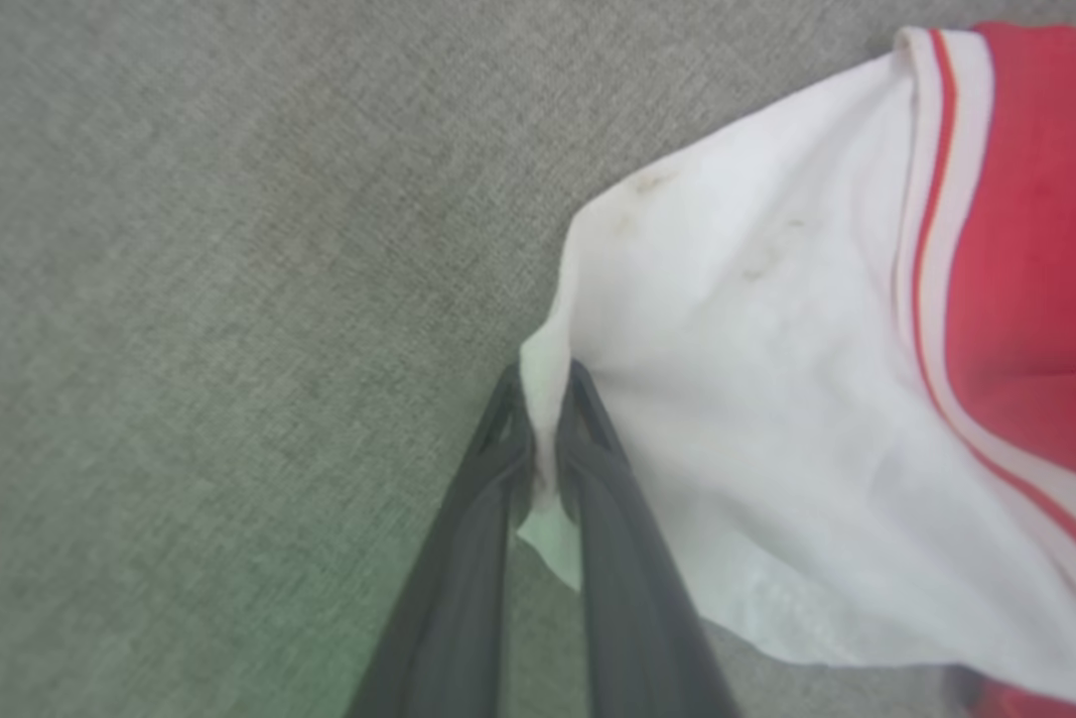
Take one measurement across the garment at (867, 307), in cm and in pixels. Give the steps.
Actual size ≈ 12.6 cm
Edges: (867, 63), (867, 664)
Apparent size = 664 − 63 = 601 px
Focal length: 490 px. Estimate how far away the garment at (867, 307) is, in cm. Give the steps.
Distance = focal length × actual size / apparent size = 490 × 12.6 / 601 = 10.3 cm
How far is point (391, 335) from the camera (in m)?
0.09
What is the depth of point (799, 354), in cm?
9.6
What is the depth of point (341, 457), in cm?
9.0
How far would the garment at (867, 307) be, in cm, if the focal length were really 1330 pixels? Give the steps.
Distance = focal length × actual size / apparent size = 1330 × 12.6 / 601 = 27.9 cm
